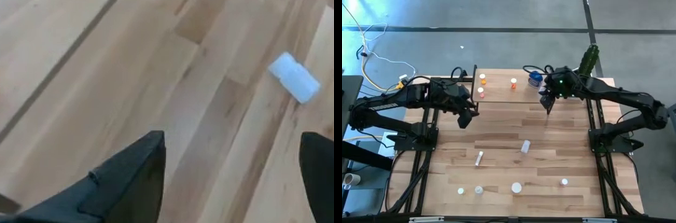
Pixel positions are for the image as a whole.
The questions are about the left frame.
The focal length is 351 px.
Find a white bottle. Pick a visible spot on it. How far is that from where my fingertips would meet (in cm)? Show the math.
Where the fingertips would meet: at (240, 149), depth ≈ 11.0 cm
White bottle: at (294, 77), depth ≈ 42.4 cm
Ahead = object depth − fingertip depth = 42.4 − 11.0 = 31.4 cm
Right of the fingertips ≈ 9.5 cm
Down from the fingertips ≈ -3.3 cm
Total distance = √(ahead² + right² + down²) = √(31.4² + 9.5² + (-3.3)²) = 33.0 cm
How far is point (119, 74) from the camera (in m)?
0.39
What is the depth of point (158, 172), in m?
0.09
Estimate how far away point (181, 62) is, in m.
0.42
